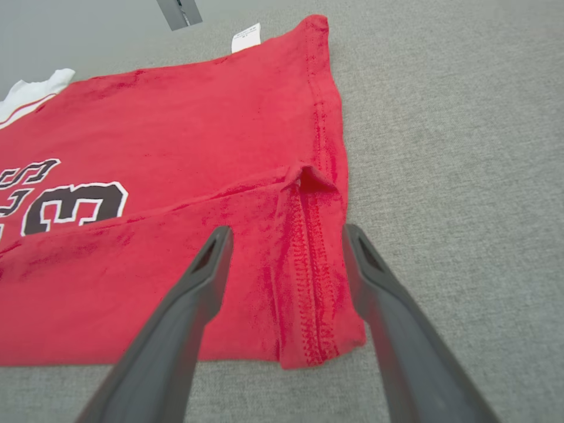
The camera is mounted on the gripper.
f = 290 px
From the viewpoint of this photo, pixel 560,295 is 11 cm away.
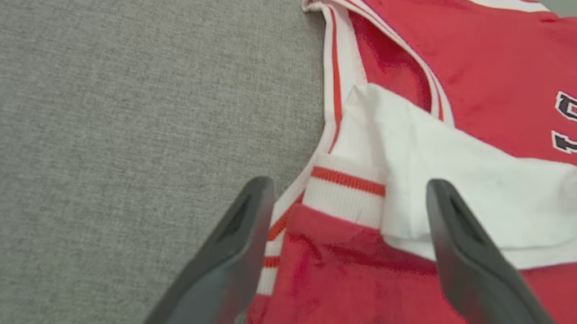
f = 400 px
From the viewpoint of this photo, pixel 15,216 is 12 cm away.
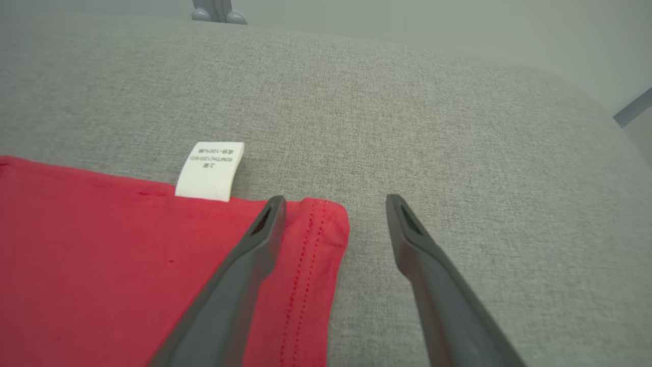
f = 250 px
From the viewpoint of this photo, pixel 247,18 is 49 cm away.
